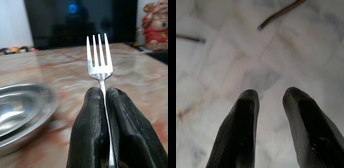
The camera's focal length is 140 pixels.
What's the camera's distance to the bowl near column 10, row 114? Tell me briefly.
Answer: Looks like 236 millimetres.
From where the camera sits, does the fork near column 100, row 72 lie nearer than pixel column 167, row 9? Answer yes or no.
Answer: Yes.
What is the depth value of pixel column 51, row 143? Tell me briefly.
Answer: About 203 millimetres.
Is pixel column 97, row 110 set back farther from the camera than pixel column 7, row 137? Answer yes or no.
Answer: No.
